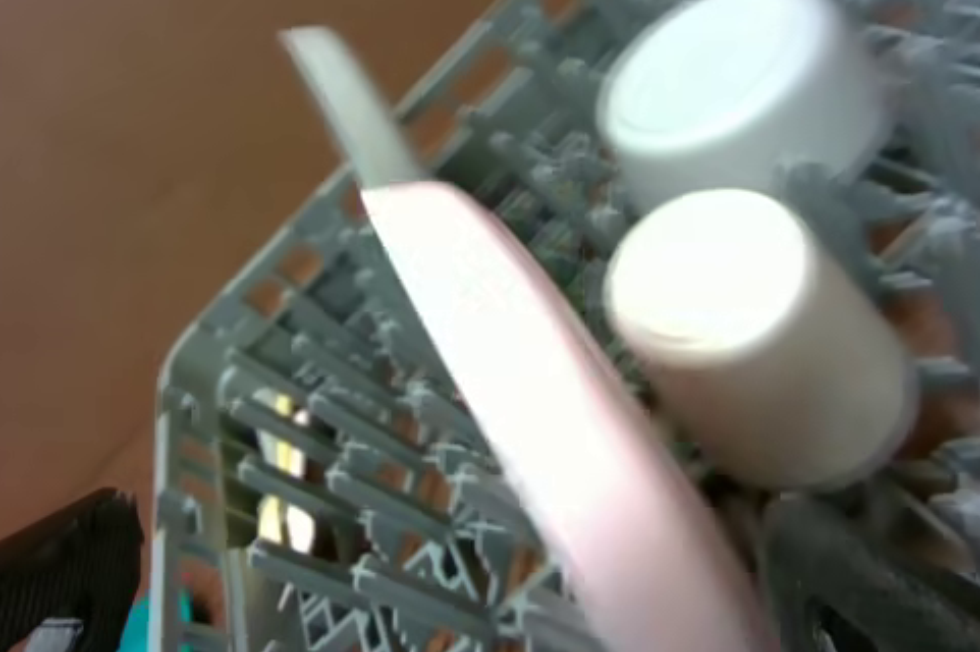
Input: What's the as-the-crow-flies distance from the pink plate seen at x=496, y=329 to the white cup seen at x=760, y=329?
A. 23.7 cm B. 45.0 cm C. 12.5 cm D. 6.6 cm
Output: D.
